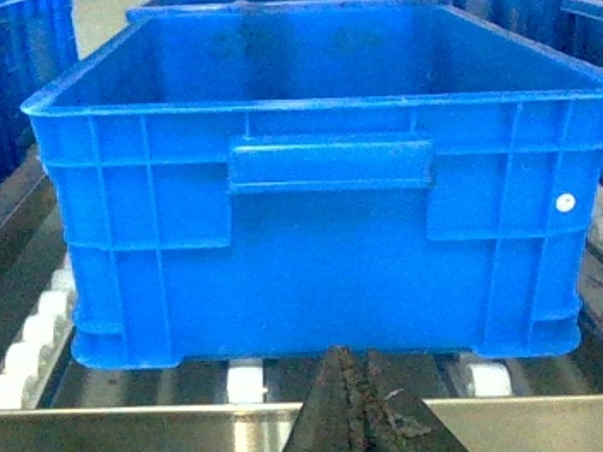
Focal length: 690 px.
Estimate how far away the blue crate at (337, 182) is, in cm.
38.1
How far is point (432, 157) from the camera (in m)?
0.354
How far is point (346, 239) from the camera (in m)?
0.393
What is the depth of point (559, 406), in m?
0.371
